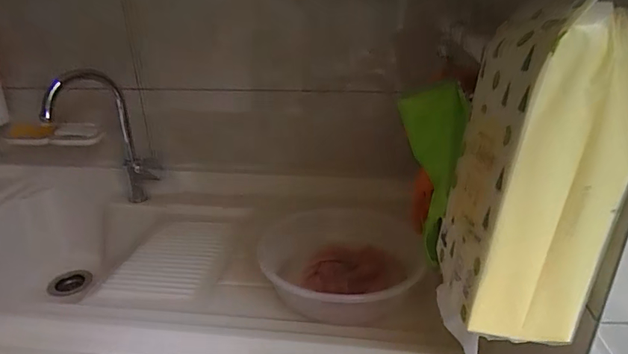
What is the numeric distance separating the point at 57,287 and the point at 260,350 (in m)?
0.733

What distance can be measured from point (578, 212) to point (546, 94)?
0.093 meters

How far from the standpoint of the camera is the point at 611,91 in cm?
31.1

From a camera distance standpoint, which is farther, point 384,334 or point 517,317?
point 384,334

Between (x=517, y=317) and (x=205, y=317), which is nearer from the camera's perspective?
(x=517, y=317)

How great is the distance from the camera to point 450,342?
2.181 feet

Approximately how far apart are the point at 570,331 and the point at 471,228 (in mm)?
112

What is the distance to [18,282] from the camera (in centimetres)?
110.9

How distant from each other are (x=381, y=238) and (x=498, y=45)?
0.519m

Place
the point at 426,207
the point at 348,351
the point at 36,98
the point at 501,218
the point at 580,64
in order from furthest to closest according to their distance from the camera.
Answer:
the point at 36,98, the point at 426,207, the point at 348,351, the point at 501,218, the point at 580,64

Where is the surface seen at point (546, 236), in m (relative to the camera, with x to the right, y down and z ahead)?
(0.178, 0.045, 0.339)

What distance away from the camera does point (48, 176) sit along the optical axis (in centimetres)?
115.2

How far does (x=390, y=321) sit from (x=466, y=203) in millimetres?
361

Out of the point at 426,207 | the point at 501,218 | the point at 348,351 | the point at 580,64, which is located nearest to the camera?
the point at 580,64

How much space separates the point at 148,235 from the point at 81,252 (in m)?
0.212

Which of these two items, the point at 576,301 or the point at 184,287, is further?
the point at 184,287

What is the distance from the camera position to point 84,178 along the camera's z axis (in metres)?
1.156

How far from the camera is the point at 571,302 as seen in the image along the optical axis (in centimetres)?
35.2

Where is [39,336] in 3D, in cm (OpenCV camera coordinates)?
(-45.7, 26.5, 73.3)

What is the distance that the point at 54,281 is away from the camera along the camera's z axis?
1.146m

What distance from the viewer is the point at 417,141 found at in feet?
2.485

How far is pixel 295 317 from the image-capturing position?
2.446ft

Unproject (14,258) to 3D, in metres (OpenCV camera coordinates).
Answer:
(-0.757, 0.207, 1.116)
